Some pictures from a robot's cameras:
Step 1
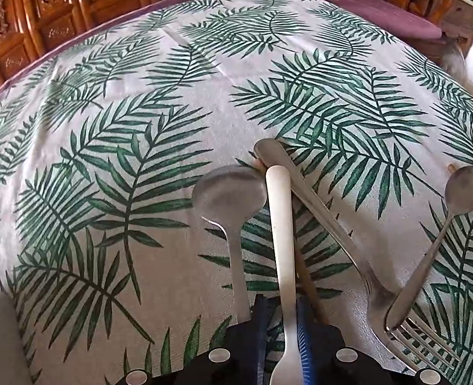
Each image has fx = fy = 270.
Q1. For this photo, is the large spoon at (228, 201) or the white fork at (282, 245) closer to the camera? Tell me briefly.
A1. The white fork is closest.

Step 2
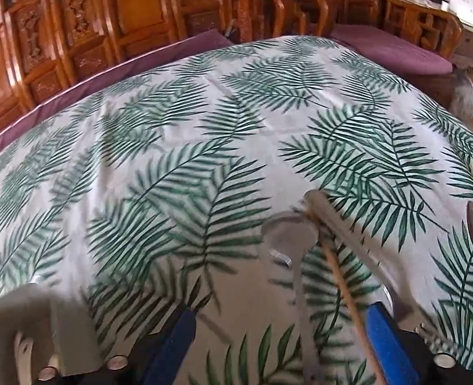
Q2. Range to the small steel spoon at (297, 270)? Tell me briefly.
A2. The camera is 184 millimetres from the small steel spoon at (297, 270).

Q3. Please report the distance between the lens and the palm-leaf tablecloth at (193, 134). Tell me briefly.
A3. Roughly 311 millimetres.

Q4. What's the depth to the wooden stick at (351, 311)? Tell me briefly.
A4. It's 156 millimetres away.

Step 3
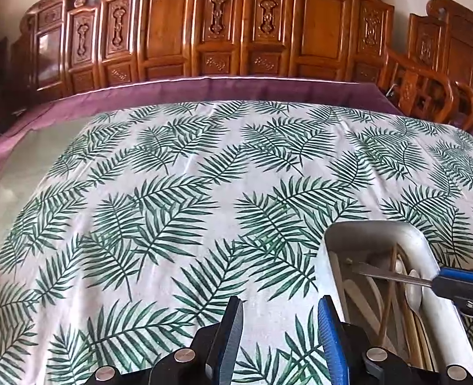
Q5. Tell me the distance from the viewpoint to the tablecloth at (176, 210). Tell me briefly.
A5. 350 millimetres from the camera.

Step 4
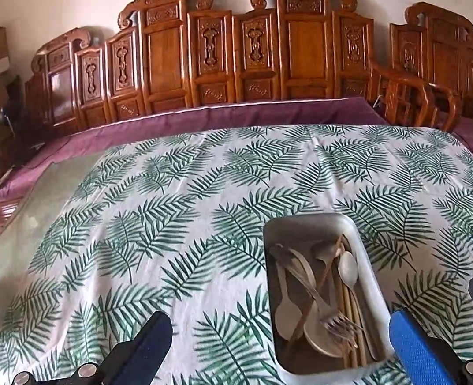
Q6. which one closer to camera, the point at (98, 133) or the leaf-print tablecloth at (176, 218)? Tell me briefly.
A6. The leaf-print tablecloth at (176, 218).

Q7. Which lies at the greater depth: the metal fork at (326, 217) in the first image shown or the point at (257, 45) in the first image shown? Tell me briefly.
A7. The point at (257, 45) in the first image shown, by depth.

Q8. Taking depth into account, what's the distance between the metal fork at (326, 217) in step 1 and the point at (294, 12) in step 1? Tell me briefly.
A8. Somewhere around 377 millimetres.

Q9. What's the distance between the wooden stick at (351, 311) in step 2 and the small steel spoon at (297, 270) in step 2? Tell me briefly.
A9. Straight line: 49 millimetres.

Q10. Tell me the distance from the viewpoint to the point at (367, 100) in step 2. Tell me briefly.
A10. That's 341 millimetres.

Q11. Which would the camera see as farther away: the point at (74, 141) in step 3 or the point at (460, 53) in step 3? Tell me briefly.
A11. The more distant is the point at (460, 53) in step 3.

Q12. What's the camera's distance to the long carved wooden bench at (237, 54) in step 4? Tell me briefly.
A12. About 1229 millimetres.

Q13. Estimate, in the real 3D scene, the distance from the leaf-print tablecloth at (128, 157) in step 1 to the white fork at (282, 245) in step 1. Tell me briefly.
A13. They're about 129 millimetres apart.

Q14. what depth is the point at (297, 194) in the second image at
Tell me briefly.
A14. It's 233 millimetres away.

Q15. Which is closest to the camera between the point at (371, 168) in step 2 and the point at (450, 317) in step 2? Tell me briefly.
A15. The point at (450, 317) in step 2 is closer.

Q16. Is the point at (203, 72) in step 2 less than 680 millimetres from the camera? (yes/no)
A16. Yes

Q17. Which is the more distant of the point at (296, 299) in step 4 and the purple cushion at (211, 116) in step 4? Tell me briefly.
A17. Farther: the purple cushion at (211, 116) in step 4

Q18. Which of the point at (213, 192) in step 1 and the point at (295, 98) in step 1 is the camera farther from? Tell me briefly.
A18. The point at (295, 98) in step 1 is further.

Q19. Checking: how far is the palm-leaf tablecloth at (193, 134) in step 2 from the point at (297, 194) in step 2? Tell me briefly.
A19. Around 147 millimetres.

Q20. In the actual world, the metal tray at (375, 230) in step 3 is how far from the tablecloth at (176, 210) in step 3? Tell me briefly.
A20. About 245 millimetres, straight-line.

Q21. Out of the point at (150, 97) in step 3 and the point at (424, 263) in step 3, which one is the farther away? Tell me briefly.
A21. Looks like the point at (150, 97) in step 3.

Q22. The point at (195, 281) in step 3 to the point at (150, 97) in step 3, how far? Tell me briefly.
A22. Looks like 897 millimetres.

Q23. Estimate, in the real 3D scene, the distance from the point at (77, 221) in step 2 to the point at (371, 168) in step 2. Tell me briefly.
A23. The distance is about 303 millimetres.

